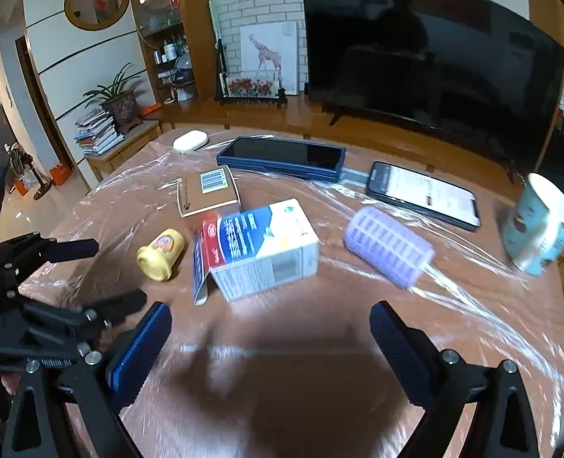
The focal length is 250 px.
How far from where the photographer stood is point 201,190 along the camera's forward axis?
197mm

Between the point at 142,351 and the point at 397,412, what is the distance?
0.521ft

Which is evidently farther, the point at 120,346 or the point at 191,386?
the point at 191,386

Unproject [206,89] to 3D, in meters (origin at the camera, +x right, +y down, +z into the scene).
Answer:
(-0.527, -0.999, 1.515)

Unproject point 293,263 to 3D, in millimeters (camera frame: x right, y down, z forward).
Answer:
(8, 25, 180)

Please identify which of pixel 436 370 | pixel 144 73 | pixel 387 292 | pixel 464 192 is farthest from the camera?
pixel 144 73

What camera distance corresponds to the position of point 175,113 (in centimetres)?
146.4

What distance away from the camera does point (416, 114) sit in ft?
3.087

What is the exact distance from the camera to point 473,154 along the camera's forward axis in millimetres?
913

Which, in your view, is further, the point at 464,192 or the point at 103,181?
the point at 103,181

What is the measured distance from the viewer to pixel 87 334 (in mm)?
95

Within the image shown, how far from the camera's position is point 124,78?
1.314m

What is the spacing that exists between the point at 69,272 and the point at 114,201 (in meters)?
0.125

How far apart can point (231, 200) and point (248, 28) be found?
1.702 m

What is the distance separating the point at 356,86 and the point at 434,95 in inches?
14.39

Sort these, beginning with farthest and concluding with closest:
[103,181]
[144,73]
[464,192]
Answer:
[144,73] → [103,181] → [464,192]

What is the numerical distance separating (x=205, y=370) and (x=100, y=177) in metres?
1.847

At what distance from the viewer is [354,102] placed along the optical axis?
1.043 m

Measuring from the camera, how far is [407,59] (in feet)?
2.567

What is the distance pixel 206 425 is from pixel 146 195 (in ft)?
0.929

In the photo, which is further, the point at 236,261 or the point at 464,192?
the point at 464,192

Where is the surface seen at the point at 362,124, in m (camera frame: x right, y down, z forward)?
(0.385, -0.501, 1.078)

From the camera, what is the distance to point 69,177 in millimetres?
2155
